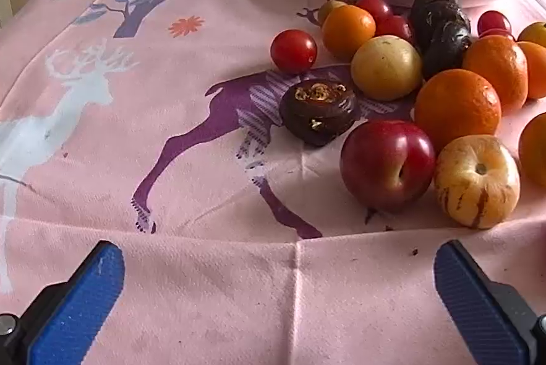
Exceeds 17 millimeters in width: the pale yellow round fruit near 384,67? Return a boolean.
true
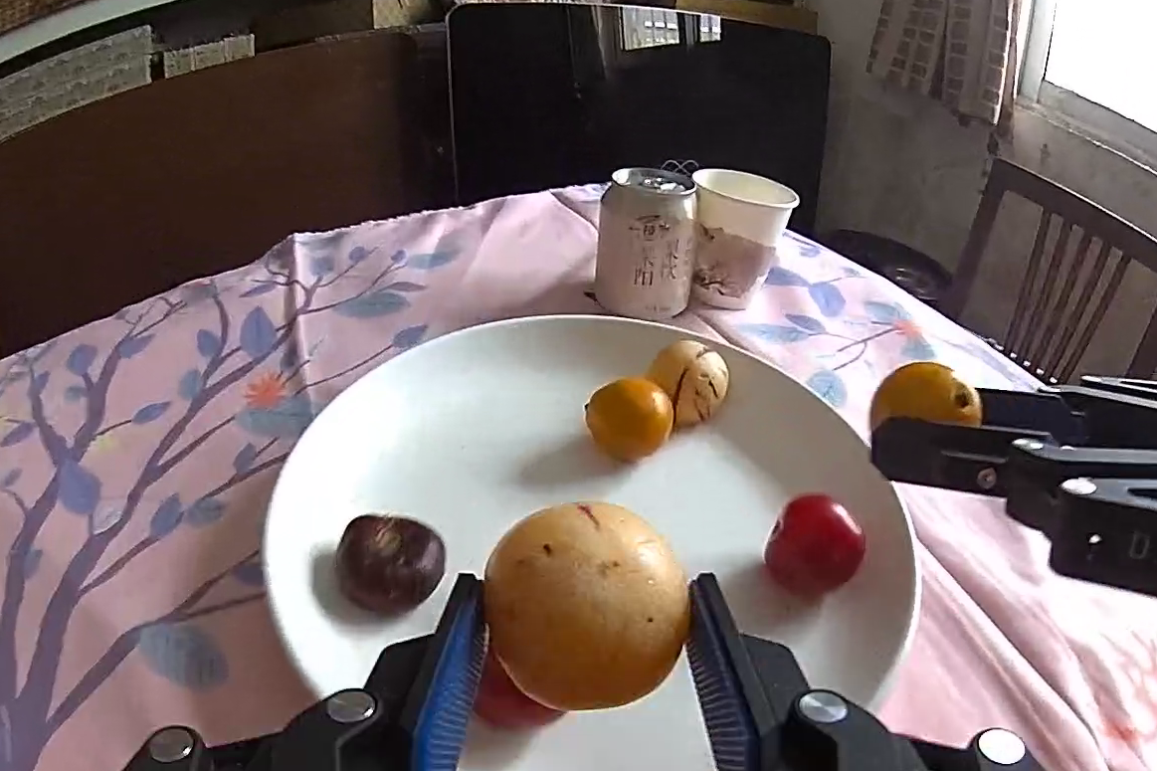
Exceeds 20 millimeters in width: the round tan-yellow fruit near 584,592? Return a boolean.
true
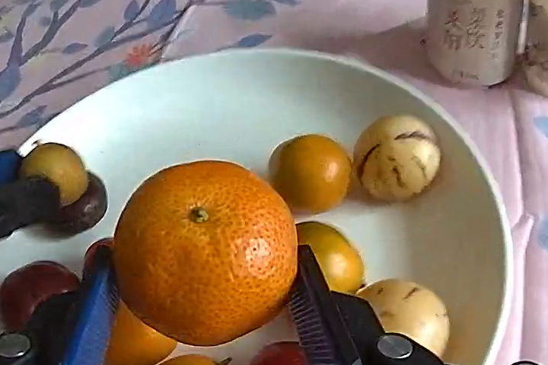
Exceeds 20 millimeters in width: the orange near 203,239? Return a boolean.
true
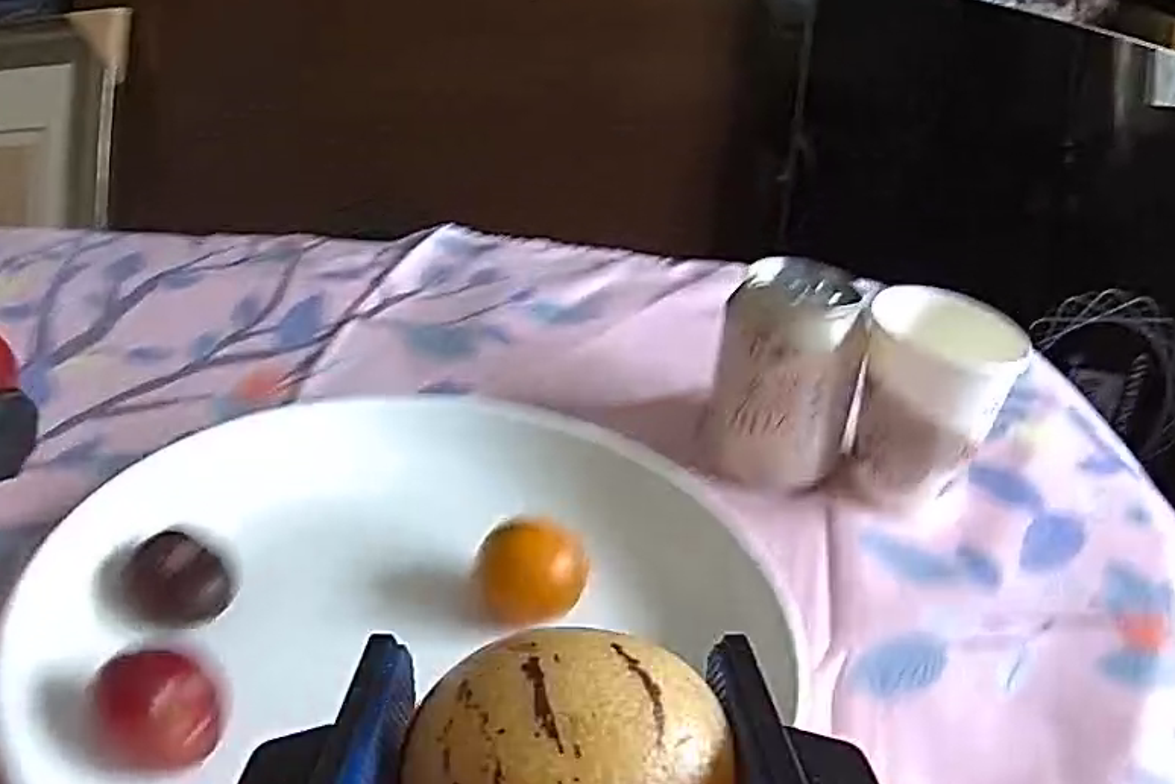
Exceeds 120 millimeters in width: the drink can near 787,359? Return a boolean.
false
